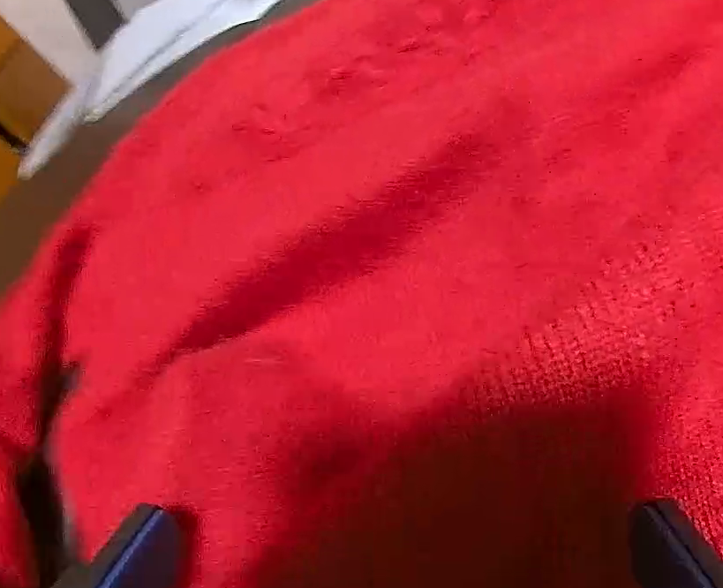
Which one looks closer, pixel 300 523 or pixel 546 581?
pixel 546 581

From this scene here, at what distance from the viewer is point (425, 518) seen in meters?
0.117

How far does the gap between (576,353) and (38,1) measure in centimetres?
163.3

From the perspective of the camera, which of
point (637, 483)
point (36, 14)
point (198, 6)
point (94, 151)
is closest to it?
point (637, 483)

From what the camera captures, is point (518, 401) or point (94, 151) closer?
point (518, 401)

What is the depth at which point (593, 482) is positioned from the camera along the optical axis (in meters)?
0.109

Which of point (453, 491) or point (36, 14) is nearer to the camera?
point (453, 491)

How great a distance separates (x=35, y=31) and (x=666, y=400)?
5.607ft

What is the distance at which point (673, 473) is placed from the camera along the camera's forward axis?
0.103 m

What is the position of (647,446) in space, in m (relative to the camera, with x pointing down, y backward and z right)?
(0.034, -0.108, 0.065)

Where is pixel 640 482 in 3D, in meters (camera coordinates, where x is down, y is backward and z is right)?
(0.041, -0.105, 0.062)

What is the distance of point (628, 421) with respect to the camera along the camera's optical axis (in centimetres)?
11.2

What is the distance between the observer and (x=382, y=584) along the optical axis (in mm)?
112

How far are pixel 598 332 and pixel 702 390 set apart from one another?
3.0 centimetres

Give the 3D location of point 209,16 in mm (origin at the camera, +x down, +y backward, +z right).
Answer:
(-415, -717, -230)

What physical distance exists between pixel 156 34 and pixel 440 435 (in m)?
0.876

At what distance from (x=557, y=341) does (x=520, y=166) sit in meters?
0.063

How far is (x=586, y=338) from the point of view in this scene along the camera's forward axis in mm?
126

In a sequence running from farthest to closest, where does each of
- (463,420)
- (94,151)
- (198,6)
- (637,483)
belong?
(198,6)
(94,151)
(463,420)
(637,483)

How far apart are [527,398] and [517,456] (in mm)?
15

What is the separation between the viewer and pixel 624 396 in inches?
4.54

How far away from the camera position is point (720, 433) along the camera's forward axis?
0.102 meters

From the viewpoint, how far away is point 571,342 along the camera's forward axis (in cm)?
12.7
